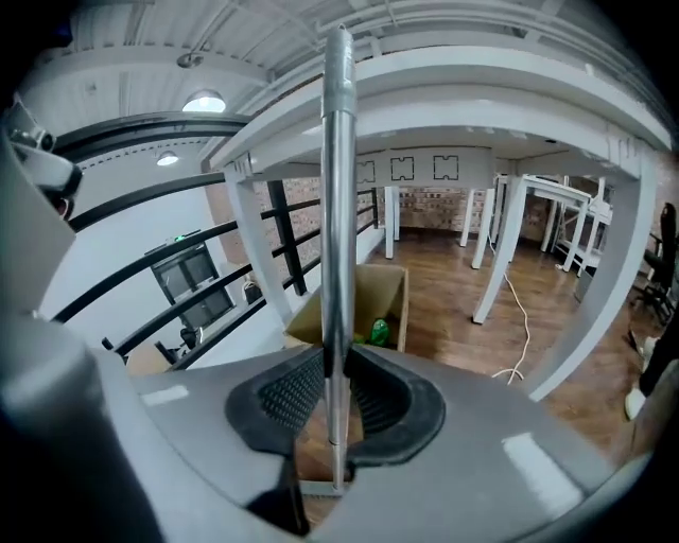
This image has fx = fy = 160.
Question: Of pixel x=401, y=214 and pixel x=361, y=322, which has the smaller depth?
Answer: pixel x=361, y=322

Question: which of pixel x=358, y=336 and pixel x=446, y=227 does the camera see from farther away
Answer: pixel x=446, y=227

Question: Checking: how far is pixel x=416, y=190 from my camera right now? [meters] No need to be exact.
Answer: 1.6 m

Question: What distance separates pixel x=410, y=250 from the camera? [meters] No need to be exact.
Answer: 1.4 m

